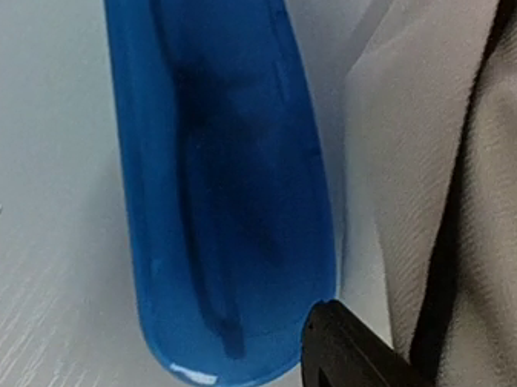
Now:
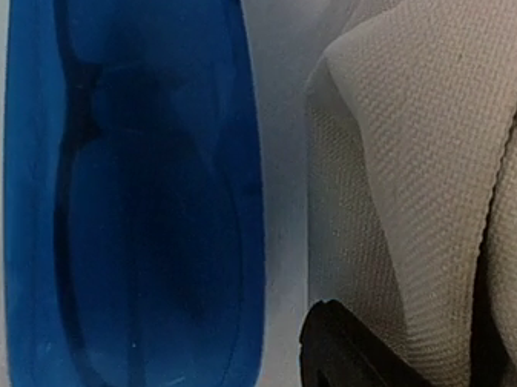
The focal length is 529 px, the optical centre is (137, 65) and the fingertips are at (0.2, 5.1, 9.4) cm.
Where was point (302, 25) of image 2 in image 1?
[342, 36]
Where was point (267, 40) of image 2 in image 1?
[317, 45]
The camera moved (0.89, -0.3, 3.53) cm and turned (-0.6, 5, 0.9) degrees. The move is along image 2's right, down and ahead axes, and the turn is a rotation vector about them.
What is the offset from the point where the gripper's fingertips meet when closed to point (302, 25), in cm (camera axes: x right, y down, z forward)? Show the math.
Same point in image 1: (342, 36)
Lens distortion: too large to triangulate
Depth by eye ≈ 15.2 cm
Right of the camera ≈ 4.9 cm
Down from the camera ≈ -1.2 cm
Offset = (right, down, depth) - fingertips = (4.9, -1.2, 15.2) - (0.2, 5.1, 9.4) = (4.7, -6.3, 5.8) cm
Would closing now pinch that exact spot? no
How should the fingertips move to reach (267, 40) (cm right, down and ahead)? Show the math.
Same point in image 1: (317, 45)
Lens distortion: small
Without the rotation = (317, 45) rotated by (0.6, -5, -0.9) degrees = (267, 38)
Parallax in y = 38 - 40 = -2 px, too small to triangulate
Depth by eye ≈ 15.2 cm
Right of the camera = (x - centre x) · depth / focal length = (267 - 137) · 15.2 / 529 = 3.7 cm
Down from the camera = (y - centre y) · depth / focal length = (40 - 65) · 15.2 / 529 = -0.7 cm
Offset = (right, down, depth) - fingertips = (3.7, -0.7, 15.2) - (0.2, 5.1, 9.4) = (3.5, -5.8, 5.8) cm
Would closing now pinch that exact spot? no
